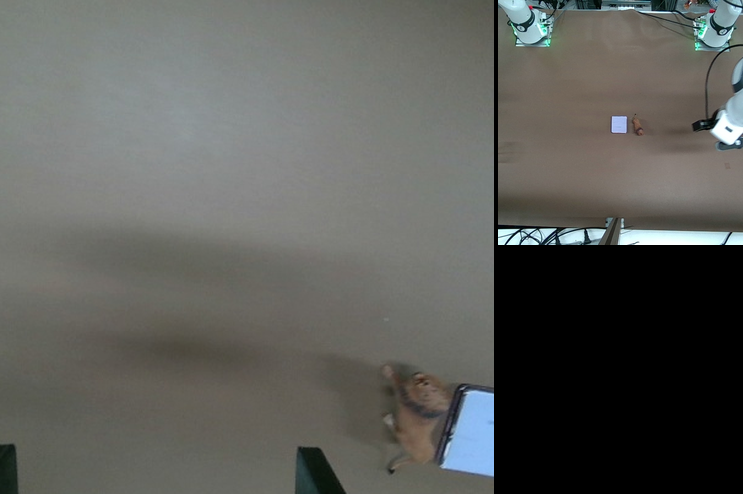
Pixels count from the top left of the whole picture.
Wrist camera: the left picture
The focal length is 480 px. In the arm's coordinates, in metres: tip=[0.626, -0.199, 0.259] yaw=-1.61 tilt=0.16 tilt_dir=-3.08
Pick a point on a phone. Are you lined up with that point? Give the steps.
Phone: pixel (488, 433)
Where the gripper would land: (170, 276)
Error right in the picture ~ 0.295 m
Error up in the picture ~ -0.155 m
Picture right, in the arm's axes = (cos(yaw), sin(yaw)) = (cos(-1.61), sin(-1.61)) = (-0.039, -0.999)
Picture up, in the arm's axes = (-sin(yaw), cos(yaw)) = (0.999, -0.039)
Move = error right * picture right + error up * picture up = 0.295 * (-0.039, -0.999) + (-0.155) * (0.999, -0.039) = (-0.166, -0.289) m
New position = tip + move = (0.626, -0.199) + (-0.166, -0.289) = (0.460, -0.488) m
Distance to move = sqrt((-0.166)**2 + (-0.289)**2) = 0.333 m
Lined up (within 0.02 m)? 0.333 >= 0.02, so no
